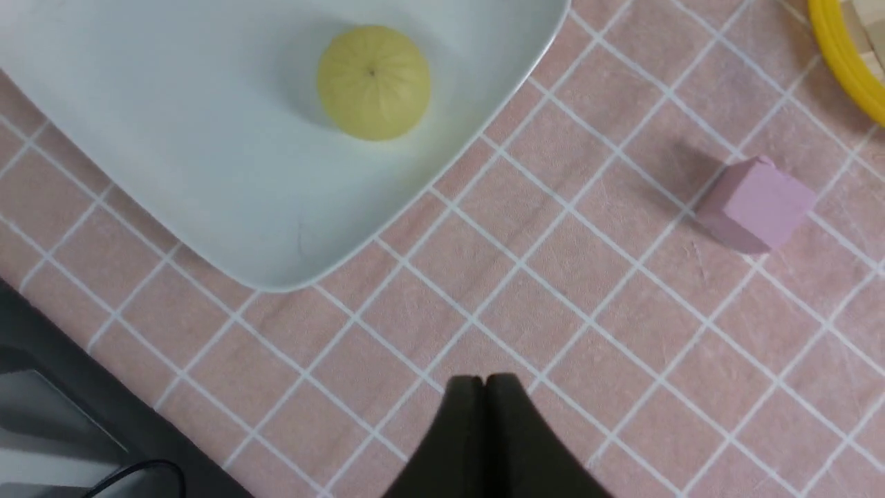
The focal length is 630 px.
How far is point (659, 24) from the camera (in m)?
0.336
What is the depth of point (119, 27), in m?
0.341
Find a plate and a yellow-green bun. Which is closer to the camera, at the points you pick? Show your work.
Plate: at (173, 137), depth ~ 33.9 cm
Yellow-green bun: at (373, 81), depth ~ 29.7 cm
Compare the depths: 29.7 < 33.9
Closer to the camera: yellow-green bun
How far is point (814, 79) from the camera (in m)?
0.334
